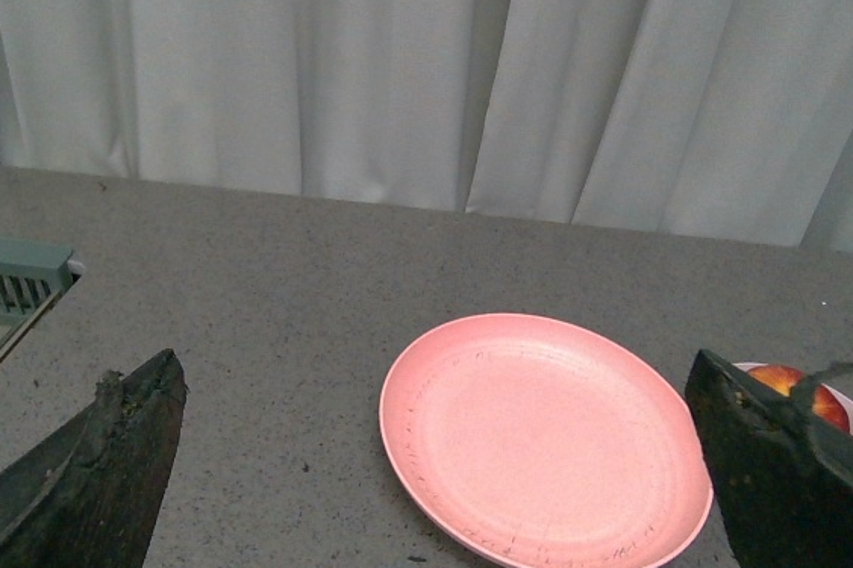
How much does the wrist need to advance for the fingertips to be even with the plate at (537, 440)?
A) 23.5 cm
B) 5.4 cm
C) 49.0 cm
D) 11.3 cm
A)
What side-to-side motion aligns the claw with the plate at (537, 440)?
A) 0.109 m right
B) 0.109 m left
A)
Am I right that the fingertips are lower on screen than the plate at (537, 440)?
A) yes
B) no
B)
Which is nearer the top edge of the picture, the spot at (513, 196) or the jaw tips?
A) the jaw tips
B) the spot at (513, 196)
B)
